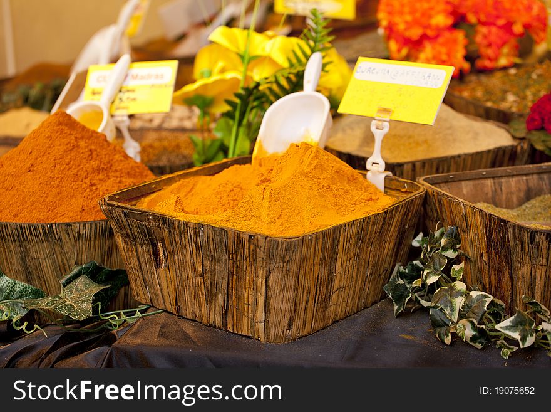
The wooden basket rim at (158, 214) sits 93.5 cm from the camera.
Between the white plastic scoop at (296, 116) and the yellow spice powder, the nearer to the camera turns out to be the yellow spice powder.
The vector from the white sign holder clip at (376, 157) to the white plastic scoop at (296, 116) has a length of 13.4 cm.
